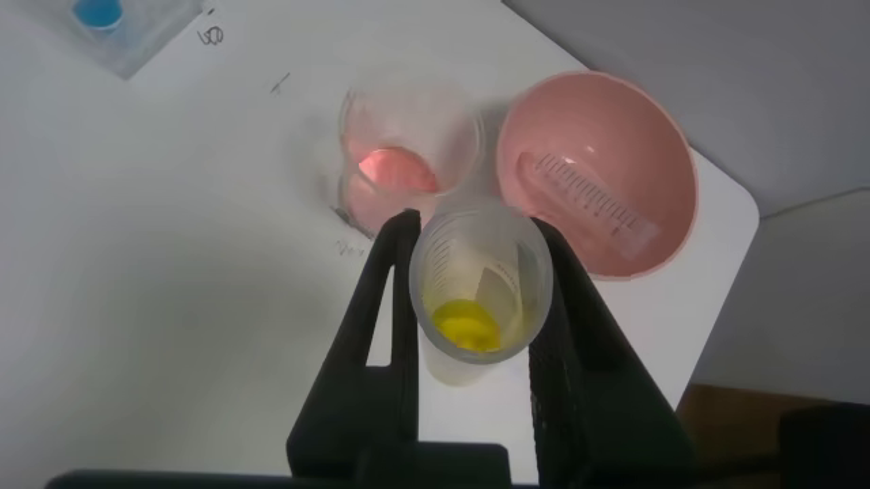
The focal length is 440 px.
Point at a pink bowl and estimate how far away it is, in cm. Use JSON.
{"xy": [585, 117], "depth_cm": 34.0}
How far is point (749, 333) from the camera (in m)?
0.616
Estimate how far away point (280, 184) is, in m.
0.325
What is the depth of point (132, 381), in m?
0.280
